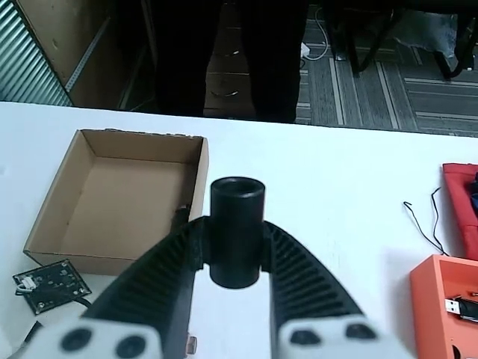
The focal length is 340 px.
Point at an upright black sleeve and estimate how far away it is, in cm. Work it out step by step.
Position in the image: (237, 228)
Edges: (230, 289), (240, 176)
Size in pixels = √((240 − 230)² + (289 − 176)²) = 113 px
True size ≈ 4.8 cm
Depth = focal length × true size ÷ size in pixels = 340 × 4.8 ÷ 113 = 14.4 cm
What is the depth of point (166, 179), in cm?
40.8
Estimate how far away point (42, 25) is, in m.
1.004
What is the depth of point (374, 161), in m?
0.430
